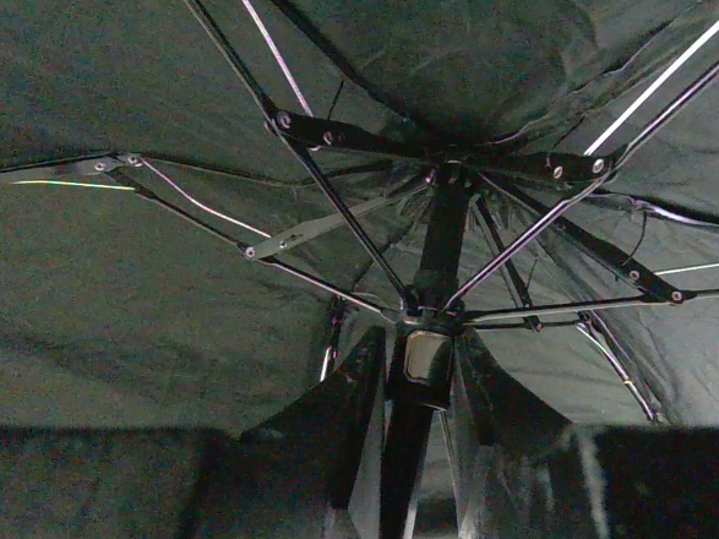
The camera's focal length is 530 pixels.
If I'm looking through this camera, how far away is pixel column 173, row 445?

1.4 inches

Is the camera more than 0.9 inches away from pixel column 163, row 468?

yes

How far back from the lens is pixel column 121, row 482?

1.3 inches

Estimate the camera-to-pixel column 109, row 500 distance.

1.3 inches

